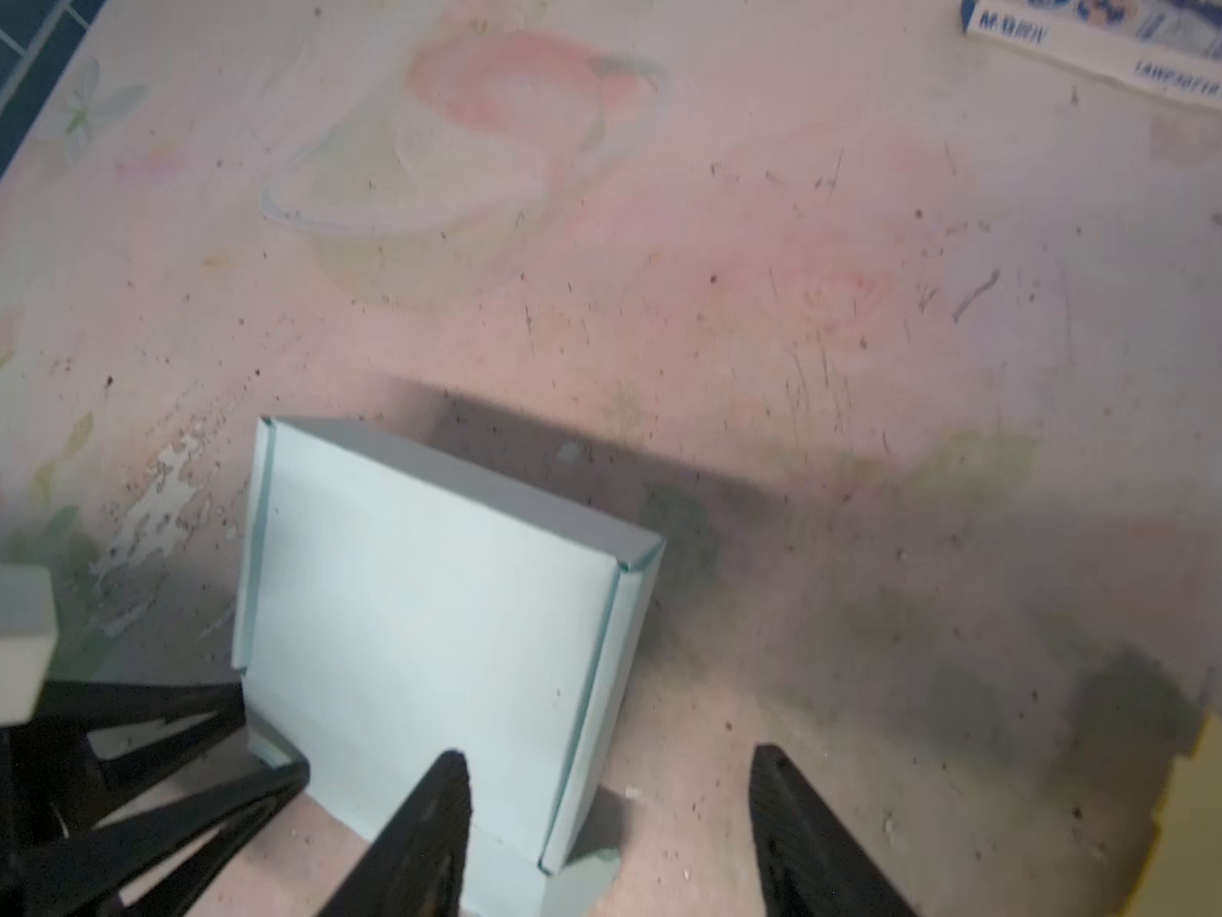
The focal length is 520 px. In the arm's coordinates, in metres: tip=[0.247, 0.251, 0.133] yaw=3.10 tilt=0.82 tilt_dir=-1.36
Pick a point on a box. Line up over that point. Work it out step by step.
Box: pixel (426, 605)
Where the gripper would land: (675, 714)
Offset right in the image ≈ -0.078 m
Offset up in the image ≈ 0.036 m
Image right, in the arm's axes = (cos(yaw), sin(yaw)) = (cos(3.10), sin(3.10)) = (-0.999, 0.042)
Image up, in the arm's axes = (-sin(yaw), cos(yaw)) = (-0.042, -0.999)
Move = offset right × image right + offset up × image up = -0.078 × (-0.999, 0.042) + 0.036 × (-0.042, -0.999) = (0.076, -0.039) m
Target = tip + move = (0.247, 0.251) + (0.076, -0.039) = (0.323, 0.212) m
Distance to move = √(0.076² + (-0.039)²) = 0.085 m
Lined up before the move (within 0.02 m)? 0.085 ≥ 0.02, so no
